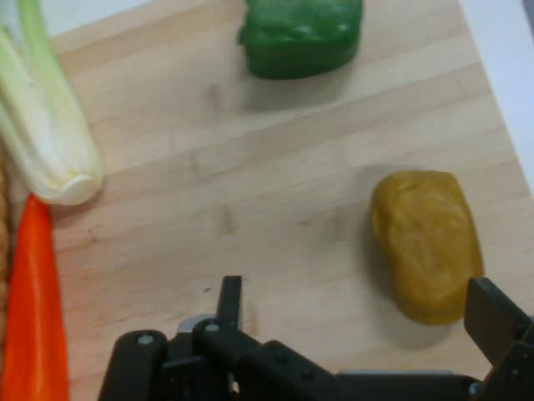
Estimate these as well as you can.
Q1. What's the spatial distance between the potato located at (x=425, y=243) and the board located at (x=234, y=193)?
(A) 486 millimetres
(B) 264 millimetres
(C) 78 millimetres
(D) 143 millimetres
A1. (D) 143 millimetres

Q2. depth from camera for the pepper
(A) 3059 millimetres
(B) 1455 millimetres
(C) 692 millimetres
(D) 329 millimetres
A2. (D) 329 millimetres

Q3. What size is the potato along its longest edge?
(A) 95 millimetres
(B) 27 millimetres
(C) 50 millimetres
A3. (A) 95 millimetres

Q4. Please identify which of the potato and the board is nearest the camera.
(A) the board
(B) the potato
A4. (B) the potato

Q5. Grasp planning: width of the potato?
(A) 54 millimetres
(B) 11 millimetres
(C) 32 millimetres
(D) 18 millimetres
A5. (A) 54 millimetres

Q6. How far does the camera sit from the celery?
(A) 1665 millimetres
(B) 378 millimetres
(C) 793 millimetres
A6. (B) 378 millimetres

